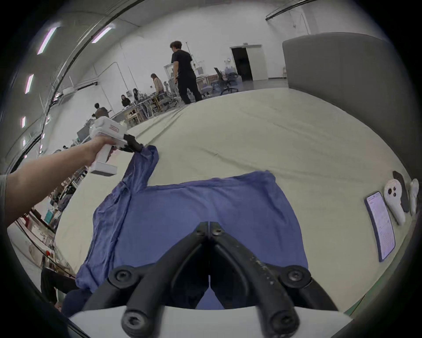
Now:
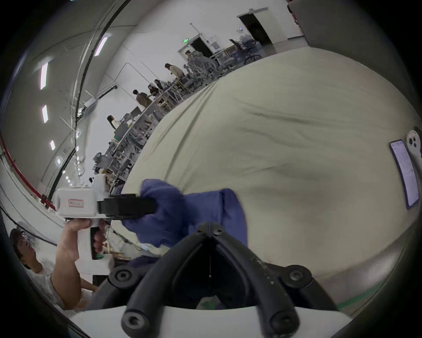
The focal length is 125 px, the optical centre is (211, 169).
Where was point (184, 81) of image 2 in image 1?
[160, 98]
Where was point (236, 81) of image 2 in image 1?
[205, 110]
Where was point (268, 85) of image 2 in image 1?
[236, 121]
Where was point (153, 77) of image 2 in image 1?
[133, 86]
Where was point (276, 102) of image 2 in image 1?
[241, 141]
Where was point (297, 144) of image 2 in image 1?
[257, 200]
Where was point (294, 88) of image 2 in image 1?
[264, 128]
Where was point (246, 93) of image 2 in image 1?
[211, 125]
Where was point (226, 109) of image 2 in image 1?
[185, 139]
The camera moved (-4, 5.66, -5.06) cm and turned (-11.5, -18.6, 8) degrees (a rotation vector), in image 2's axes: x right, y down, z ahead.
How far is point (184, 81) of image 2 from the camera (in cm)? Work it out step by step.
In image 1: (160, 98)
Lens distortion: too large to triangulate
Depth ~ 403.4 cm
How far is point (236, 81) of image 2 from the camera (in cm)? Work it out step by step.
In image 1: (205, 110)
Lens distortion: too large to triangulate
Depth ~ 71.5 cm
